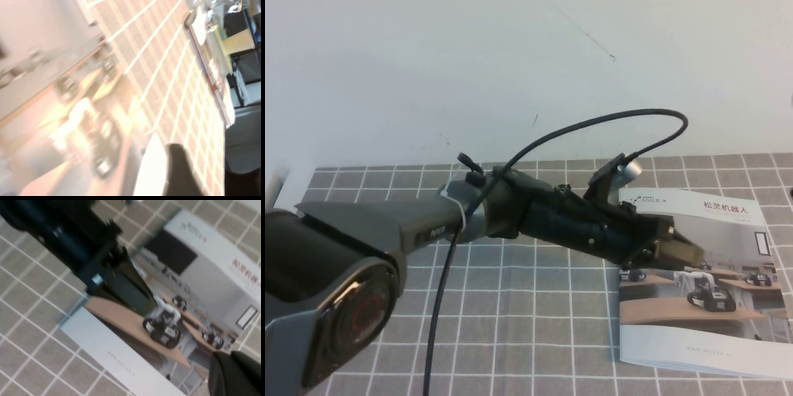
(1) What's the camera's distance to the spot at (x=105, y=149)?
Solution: 23 centimeters
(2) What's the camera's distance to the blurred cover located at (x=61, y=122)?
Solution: 19 centimeters
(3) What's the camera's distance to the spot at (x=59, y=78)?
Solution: 21 centimeters
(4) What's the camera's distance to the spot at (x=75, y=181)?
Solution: 18 centimeters
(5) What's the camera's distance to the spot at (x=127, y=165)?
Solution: 25 centimeters
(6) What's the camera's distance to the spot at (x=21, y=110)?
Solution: 16 centimeters
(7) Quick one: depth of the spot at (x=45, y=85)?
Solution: 19 centimeters
